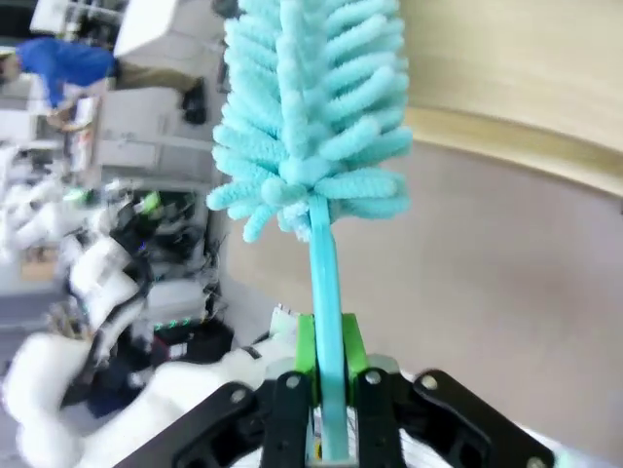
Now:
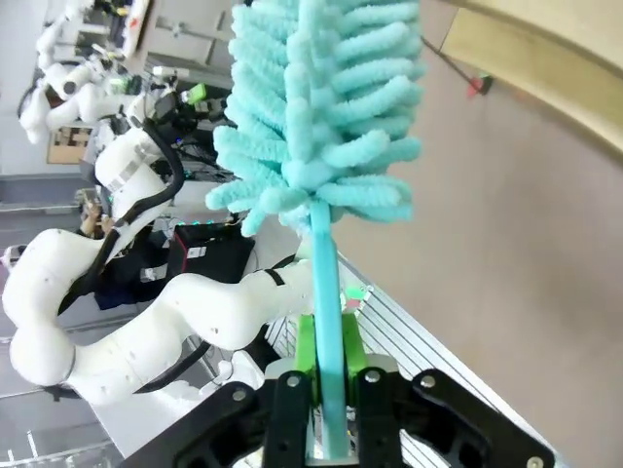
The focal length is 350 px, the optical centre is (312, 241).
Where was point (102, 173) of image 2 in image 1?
[79, 281]
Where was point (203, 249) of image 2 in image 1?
[184, 345]
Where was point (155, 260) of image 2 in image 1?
[140, 365]
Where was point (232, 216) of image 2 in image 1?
[206, 309]
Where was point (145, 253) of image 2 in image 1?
[129, 359]
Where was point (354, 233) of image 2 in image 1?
[312, 298]
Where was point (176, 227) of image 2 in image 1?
[155, 329]
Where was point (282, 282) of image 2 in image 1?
[259, 355]
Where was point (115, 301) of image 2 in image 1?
[107, 409]
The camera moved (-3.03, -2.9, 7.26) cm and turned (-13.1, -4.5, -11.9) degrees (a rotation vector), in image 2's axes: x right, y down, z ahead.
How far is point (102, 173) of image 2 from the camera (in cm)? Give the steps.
Same point in image 1: (79, 281)
Lens distortion: too large to triangulate
Depth ≈ 61.6 cm
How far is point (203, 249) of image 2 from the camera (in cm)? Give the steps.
Same point in image 1: (184, 345)
Lens distortion: too large to triangulate
Depth ≈ 208.6 cm
